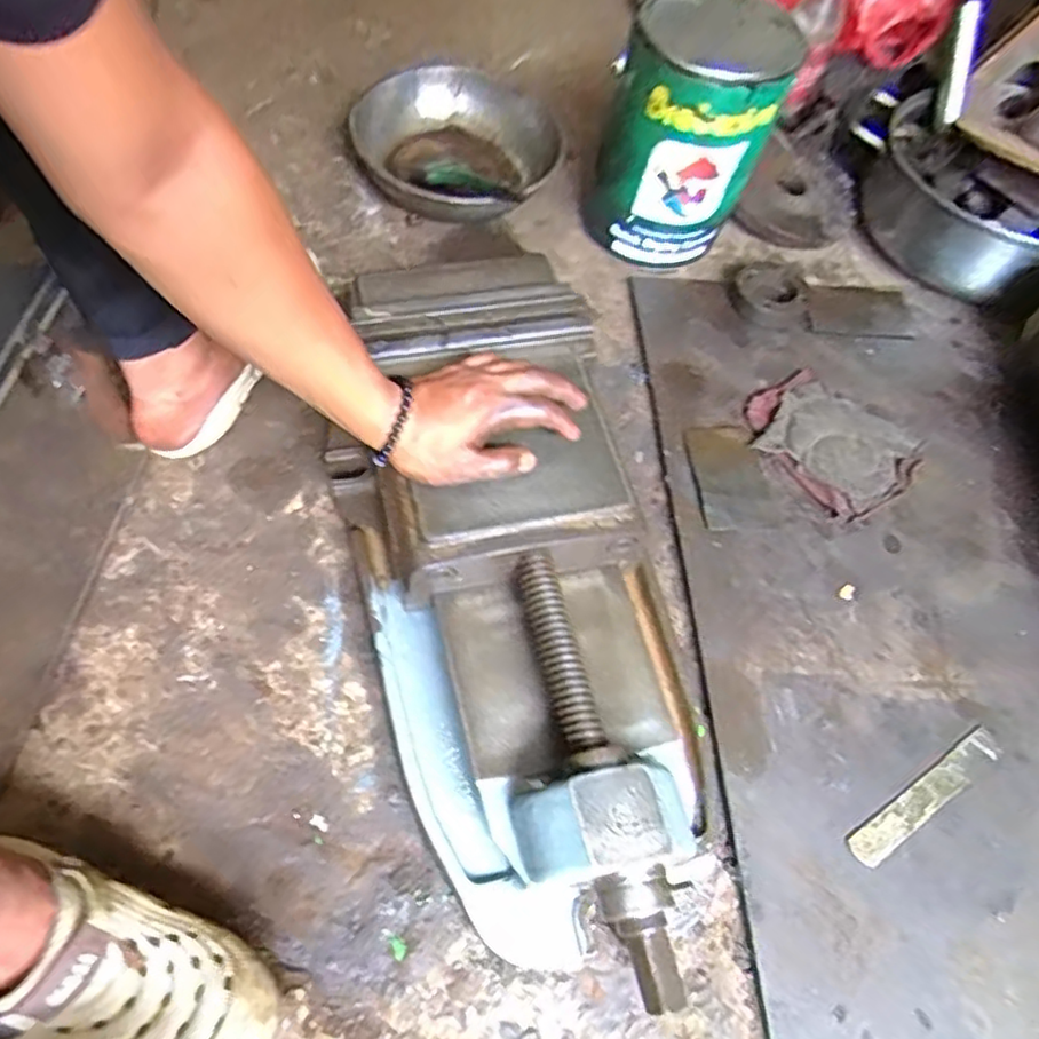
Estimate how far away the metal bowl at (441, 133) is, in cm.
88.2
